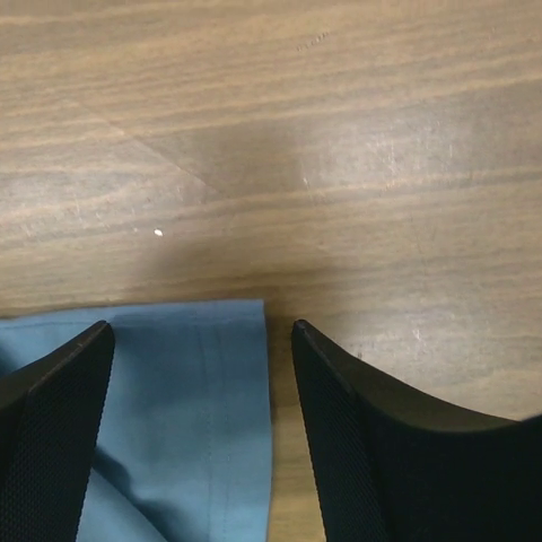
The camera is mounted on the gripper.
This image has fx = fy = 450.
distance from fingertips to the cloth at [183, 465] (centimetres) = 6
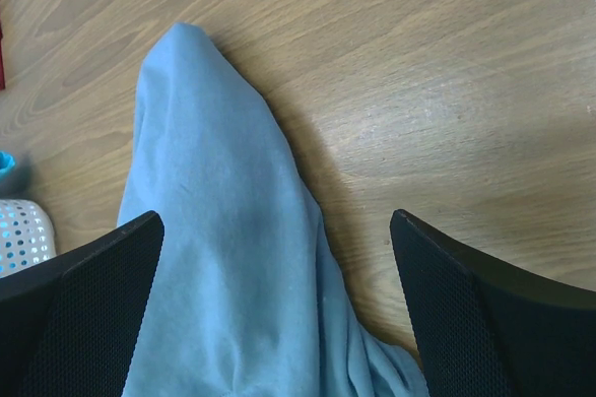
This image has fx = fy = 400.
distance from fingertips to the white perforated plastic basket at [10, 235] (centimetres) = 41
